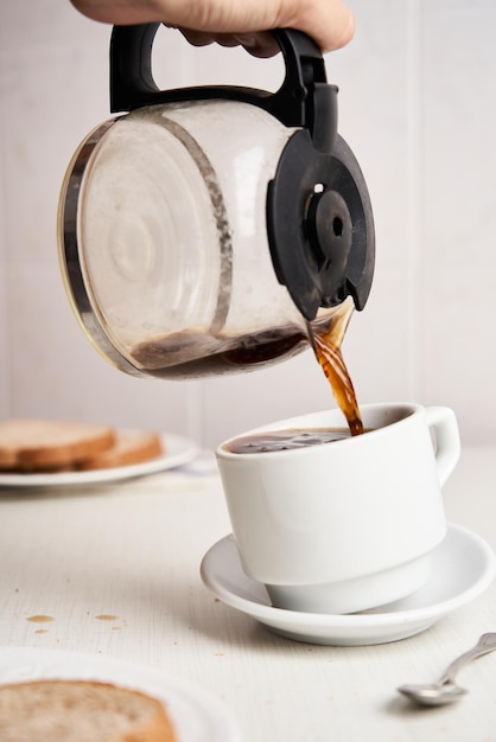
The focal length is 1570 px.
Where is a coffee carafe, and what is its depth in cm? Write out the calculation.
Position in the image: (212, 218)
Opposite edges: (137, 375), (303, 36)
Span in pixels = sqrt((303 - 137)**2 + (375 - 36)**2) = 377 px
Physical span ~ 14.4 cm
Distance = focal length * physical span / span in pixels = 1570 * 14.4 / 377 = 60.0 cm
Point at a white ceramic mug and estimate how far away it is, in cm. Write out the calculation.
Position in the image: (344, 507)
Opposite edges: (242, 560), (458, 448)
Span in pixels = sqrt((458 - 242)**2 + (560 - 448)**2) = 243 px
Physical span ~ 9.4 cm
Distance = focal length * physical span / span in pixels = 1570 * 9.4 / 243 = 60.7 cm
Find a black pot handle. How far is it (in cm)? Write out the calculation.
Position in the image: (281, 104)
Opposite edges: (110, 64), (336, 97)
Span in pixels = sqrt((336 - 110)**2 + (97 - 64)**2) = 228 px
Physical span ~ 8.7 cm
Distance = focal length * physical span / span in pixels = 1570 * 8.7 / 228 = 59.9 cm
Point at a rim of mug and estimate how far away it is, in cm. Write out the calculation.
Position in the image: (338, 442)
Opposite edges: (215, 452), (424, 407)
Span in pixels = sqrt((424 - 215)**2 + (452 - 407)**2) = 214 px
Physical span ~ 8.7 cm
Distance = focal length * physical span / span in pixels = 1570 * 8.7 / 214 = 63.8 cm
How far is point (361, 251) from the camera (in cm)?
61.6
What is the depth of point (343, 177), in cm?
60.2
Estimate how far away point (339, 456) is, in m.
0.595
